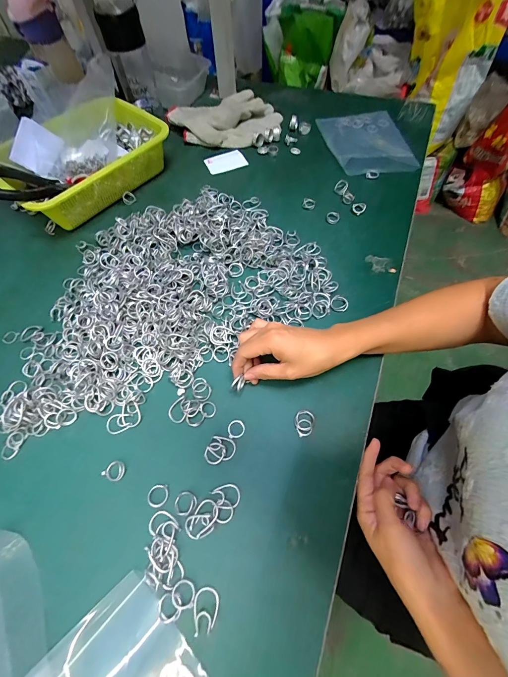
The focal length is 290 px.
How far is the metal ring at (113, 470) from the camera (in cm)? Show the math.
Opposite edges: (123, 462), (107, 479)
True size ≈ 2.6 cm
Size in pixels = √((123 - 107)² + (479 - 462)²) = 23 px
Distance = focal length × true size / size in pixels = 290 × 2.6 / 23 = 32.8 cm
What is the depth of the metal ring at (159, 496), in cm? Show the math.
Opposite edges: (158, 484), (158, 508)
True size ≈ 2.5 cm
Size in pixels = 508 - 484 = 24 px
Distance = focal length × true size / size in pixels = 290 × 2.5 / 24 = 30.2 cm
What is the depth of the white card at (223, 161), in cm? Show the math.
Opposite edges: (207, 168), (244, 156)
True size ≈ 7.6 cm
Size in pixels = √((244 - 207)² + (168 - 156)²) = 39 px
Distance = focal length × true size / size in pixels = 290 × 7.6 / 39 = 56.5 cm
